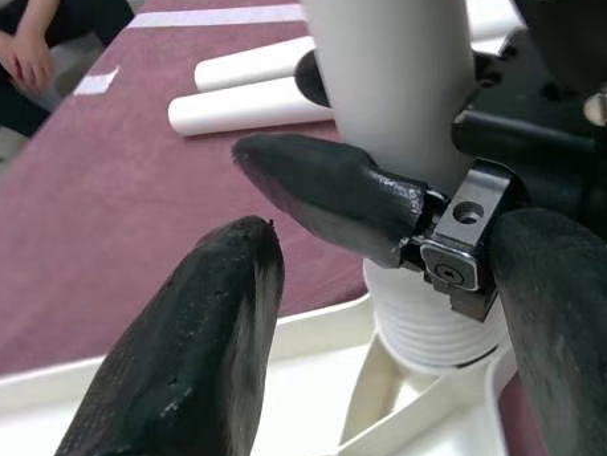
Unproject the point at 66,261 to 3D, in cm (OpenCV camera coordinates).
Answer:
(-15.6, 2.2, 36.1)

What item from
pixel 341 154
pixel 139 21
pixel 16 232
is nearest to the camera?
pixel 341 154

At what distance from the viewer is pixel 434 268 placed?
0.370 feet

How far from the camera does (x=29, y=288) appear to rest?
35.8cm

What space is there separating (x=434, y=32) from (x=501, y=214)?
4.0 cm

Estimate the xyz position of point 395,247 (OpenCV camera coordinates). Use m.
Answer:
(0.021, 0.004, 0.121)

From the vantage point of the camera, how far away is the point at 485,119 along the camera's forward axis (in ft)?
0.35

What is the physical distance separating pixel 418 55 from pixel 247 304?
6.6 cm

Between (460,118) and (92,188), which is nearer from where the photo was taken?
(460,118)

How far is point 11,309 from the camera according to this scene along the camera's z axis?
1.155 ft

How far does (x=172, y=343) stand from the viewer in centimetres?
6.5

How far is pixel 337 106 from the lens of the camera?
12.6cm

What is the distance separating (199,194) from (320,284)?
0.394ft

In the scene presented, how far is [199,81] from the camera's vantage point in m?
0.40

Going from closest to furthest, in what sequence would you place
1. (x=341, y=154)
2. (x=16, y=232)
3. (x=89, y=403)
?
(x=89, y=403)
(x=341, y=154)
(x=16, y=232)

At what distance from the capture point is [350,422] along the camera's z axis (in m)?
0.21

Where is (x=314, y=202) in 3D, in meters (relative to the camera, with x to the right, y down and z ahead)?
(0.003, -0.007, 0.134)

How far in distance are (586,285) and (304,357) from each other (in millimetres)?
192

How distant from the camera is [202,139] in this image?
38.7cm

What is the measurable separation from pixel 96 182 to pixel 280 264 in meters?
0.34

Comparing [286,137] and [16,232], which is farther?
[16,232]

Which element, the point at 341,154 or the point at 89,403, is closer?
the point at 89,403

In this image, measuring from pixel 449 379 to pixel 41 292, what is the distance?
276mm
